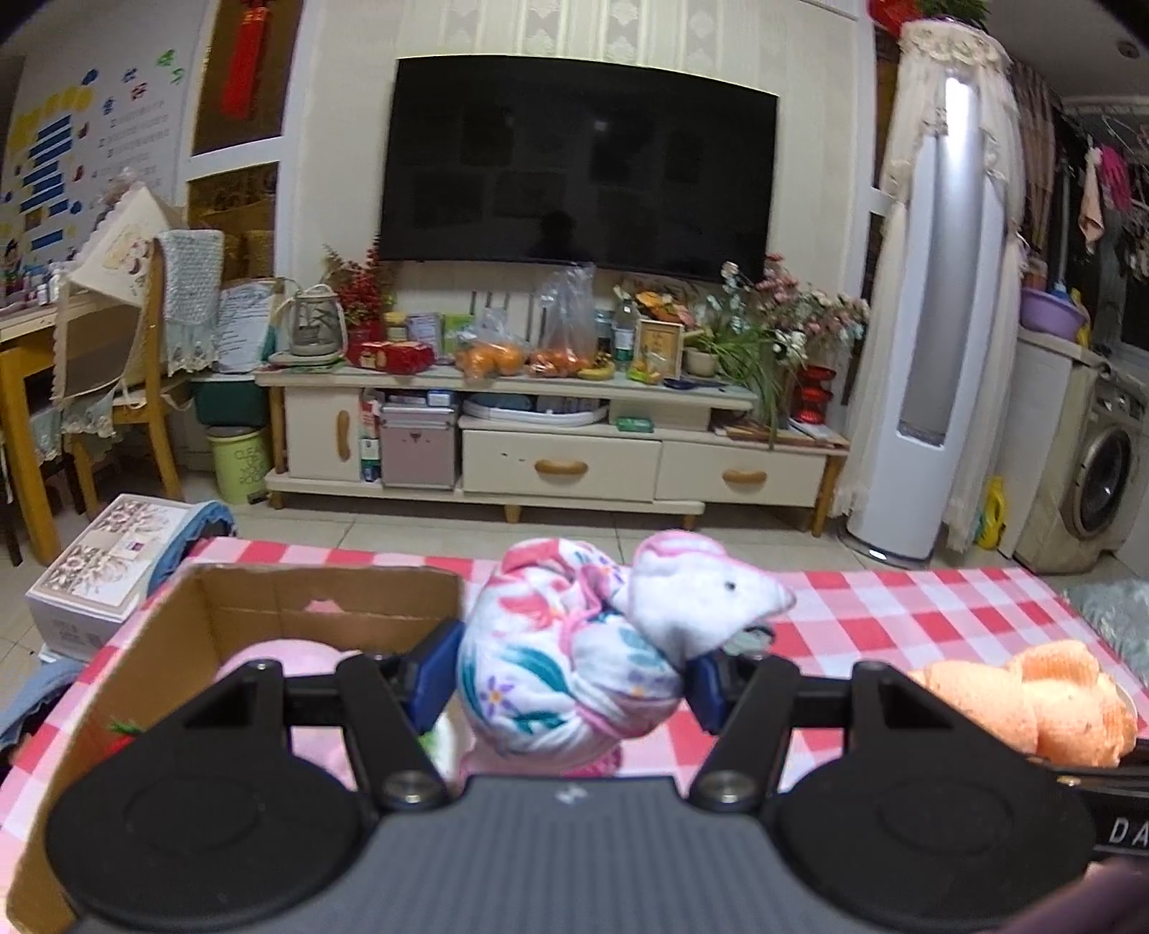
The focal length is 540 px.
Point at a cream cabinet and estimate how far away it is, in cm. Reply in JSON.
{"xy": [561, 446], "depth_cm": 137.3}
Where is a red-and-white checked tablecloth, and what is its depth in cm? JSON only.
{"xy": [897, 611], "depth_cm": 49.7}
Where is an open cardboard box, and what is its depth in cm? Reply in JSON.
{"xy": [215, 617], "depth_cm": 32.3}
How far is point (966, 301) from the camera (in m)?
1.10
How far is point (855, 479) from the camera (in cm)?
144.7
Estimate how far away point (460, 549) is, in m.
1.34
